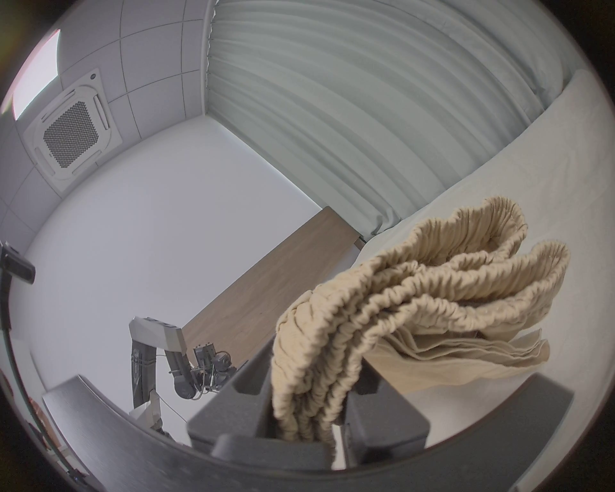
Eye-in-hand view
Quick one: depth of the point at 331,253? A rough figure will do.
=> 125cm
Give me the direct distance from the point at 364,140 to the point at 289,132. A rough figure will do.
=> 64cm
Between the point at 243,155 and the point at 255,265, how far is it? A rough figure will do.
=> 116cm
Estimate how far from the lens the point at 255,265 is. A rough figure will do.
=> 106cm
